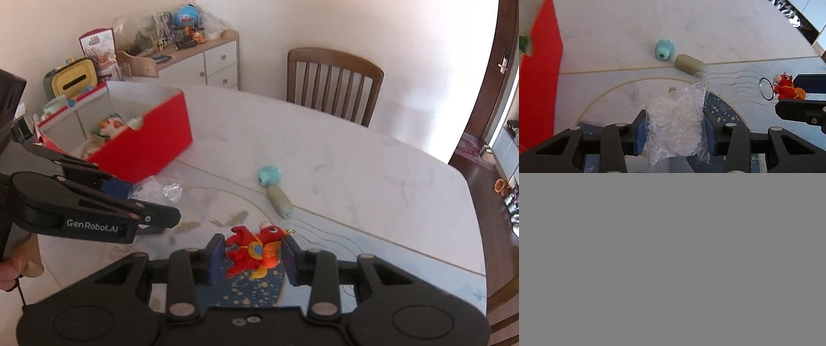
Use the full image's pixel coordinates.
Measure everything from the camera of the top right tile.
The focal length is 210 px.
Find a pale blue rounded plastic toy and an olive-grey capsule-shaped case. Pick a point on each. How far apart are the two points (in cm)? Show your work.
Pale blue rounded plastic toy: pixel (664, 49), depth ≈ 33.6 cm
Olive-grey capsule-shaped case: pixel (690, 65), depth ≈ 32.7 cm
Gap in the image plane ≈ 4.8 cm
Depth gap = 33.6 - 32.7 = 0.9 cm
Total distance = sqrt(gap in the image plane^2 + depth gap^2) = sqrt(4.8^2 + 0.9^2) = 4.9 cm
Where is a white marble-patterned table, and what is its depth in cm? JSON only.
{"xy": [627, 23], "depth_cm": 39.6}
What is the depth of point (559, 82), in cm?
27.9
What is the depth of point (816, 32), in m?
1.893
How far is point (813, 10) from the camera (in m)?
1.841
